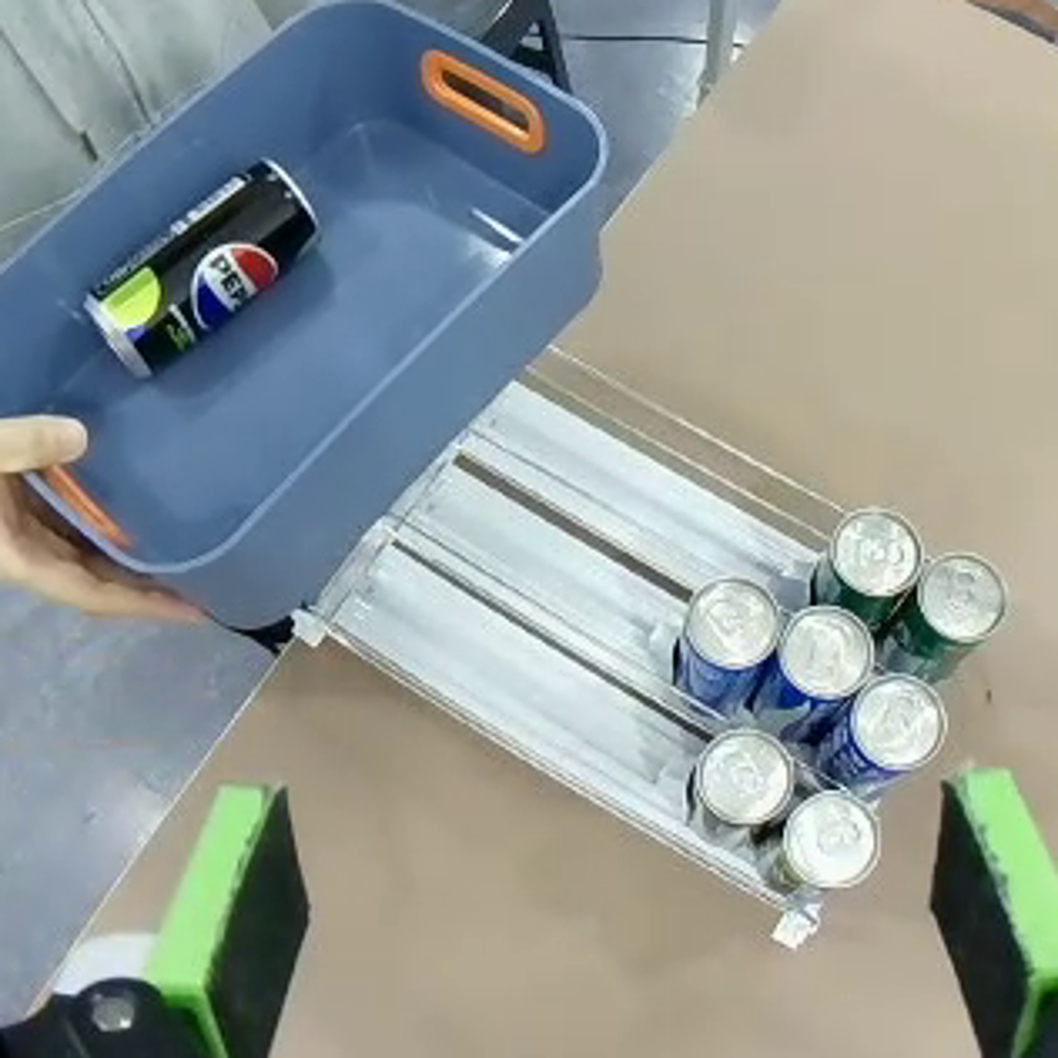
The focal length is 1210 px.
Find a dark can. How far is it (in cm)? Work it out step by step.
Location: (219, 259)
Opposite edges: (110, 343), (300, 194)
Apparent span = sqrt((300 - 110)^2 + (343 - 194)^2) = 241 px
Real span ≈ 11.7 cm
Depth = focal length * real span / apparent span = 1210 * 11.7 / 241 = 58.7 cm
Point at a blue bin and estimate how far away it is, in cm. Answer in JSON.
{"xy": [390, 135], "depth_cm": 64.3}
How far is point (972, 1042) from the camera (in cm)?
66.3
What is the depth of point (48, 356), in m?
0.554
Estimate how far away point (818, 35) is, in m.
1.001
